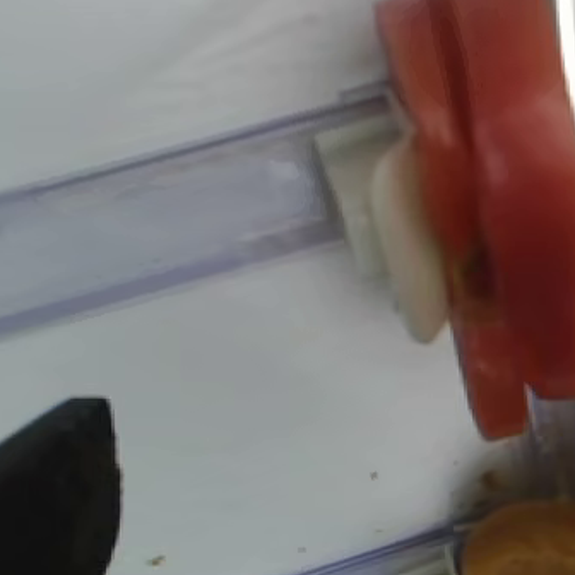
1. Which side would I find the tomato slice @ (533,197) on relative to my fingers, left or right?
right
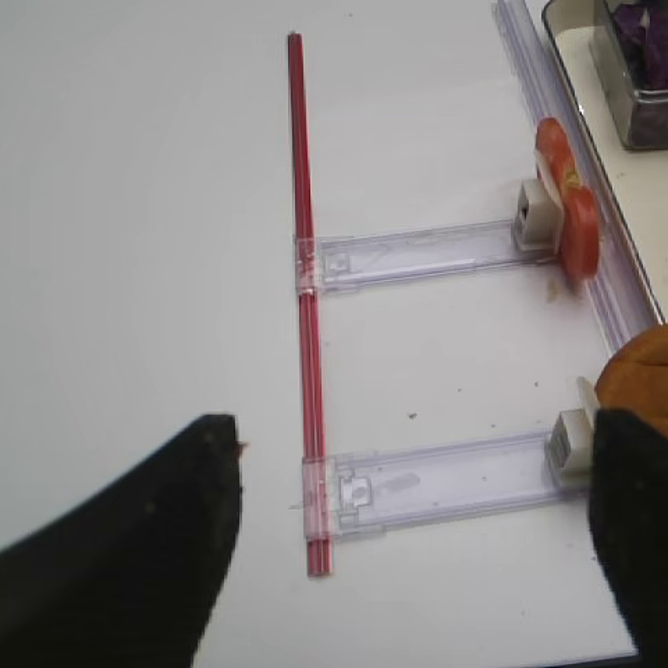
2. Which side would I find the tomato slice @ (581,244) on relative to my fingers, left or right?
right
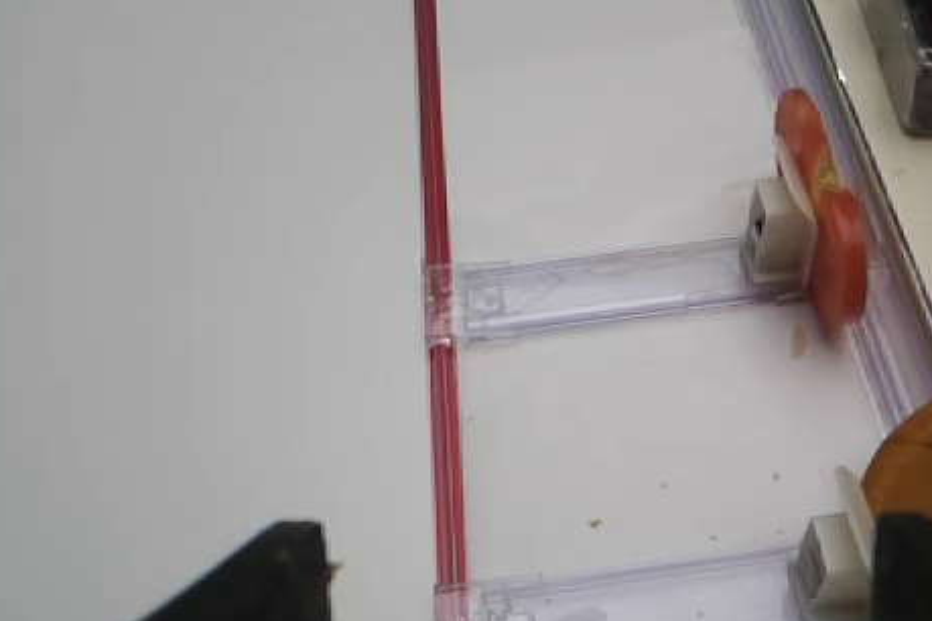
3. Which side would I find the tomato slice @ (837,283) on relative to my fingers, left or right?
right
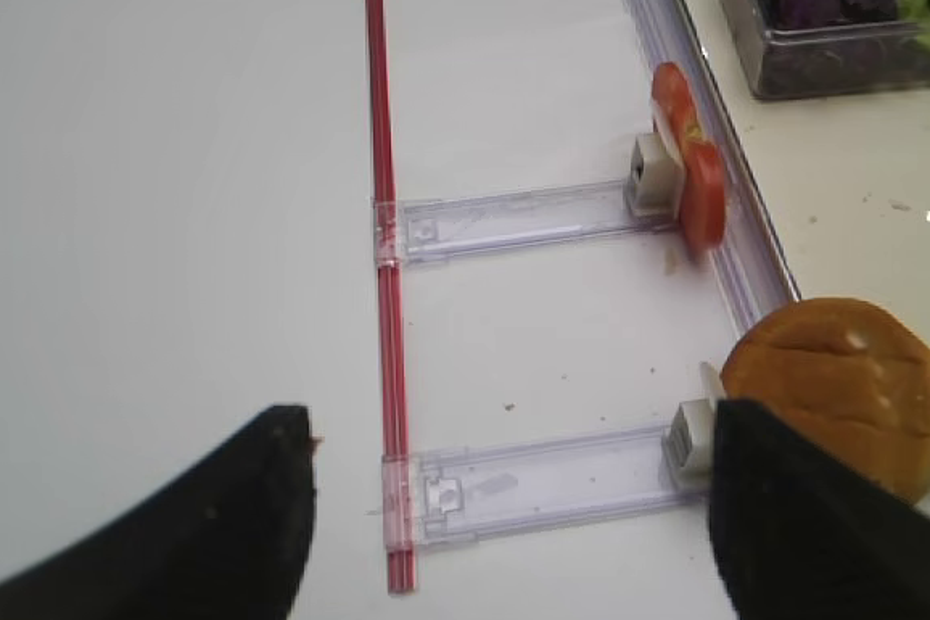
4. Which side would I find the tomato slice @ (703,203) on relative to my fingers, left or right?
right
